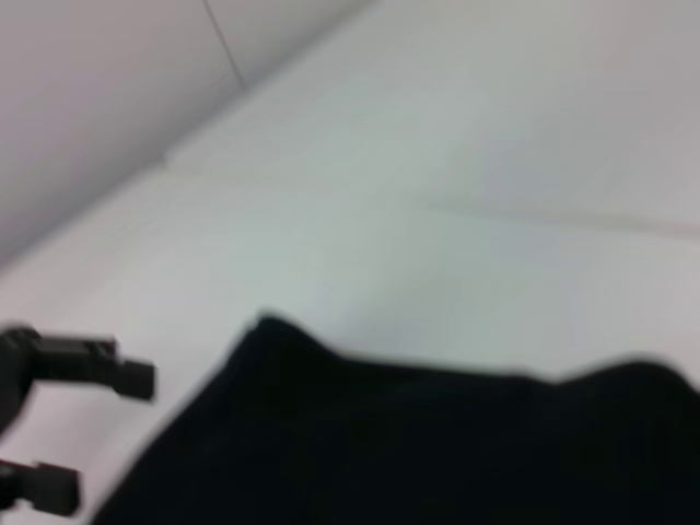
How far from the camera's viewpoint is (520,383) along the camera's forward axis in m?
0.32

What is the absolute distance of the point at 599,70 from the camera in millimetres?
552

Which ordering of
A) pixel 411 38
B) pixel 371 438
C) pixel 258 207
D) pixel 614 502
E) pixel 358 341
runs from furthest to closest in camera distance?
pixel 411 38 > pixel 258 207 > pixel 358 341 > pixel 371 438 > pixel 614 502

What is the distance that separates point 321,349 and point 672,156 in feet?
0.82

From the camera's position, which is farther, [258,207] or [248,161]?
[248,161]

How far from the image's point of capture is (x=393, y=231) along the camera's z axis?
1.553ft

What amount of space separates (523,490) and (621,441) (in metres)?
0.04

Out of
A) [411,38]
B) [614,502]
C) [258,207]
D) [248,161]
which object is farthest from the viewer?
[411,38]

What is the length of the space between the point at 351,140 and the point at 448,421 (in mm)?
374

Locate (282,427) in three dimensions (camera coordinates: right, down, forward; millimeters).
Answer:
(-39, 86, 349)

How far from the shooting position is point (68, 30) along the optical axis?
2.460 ft

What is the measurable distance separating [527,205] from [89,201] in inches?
22.78

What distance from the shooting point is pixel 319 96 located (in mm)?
761

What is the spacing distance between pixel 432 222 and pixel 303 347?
13.6cm

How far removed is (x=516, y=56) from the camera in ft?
2.10

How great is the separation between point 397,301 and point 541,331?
9.6 cm

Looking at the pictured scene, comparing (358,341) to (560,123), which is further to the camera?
(560,123)

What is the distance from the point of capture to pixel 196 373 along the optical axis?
1.388 ft

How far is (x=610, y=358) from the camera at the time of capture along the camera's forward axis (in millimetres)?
313

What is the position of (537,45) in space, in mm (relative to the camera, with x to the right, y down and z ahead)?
(174, -211, 643)

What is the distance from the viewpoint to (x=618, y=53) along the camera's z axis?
1.849 feet

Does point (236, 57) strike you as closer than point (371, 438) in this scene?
No

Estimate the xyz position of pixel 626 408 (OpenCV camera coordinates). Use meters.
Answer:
(0.114, 0.061, 0.282)
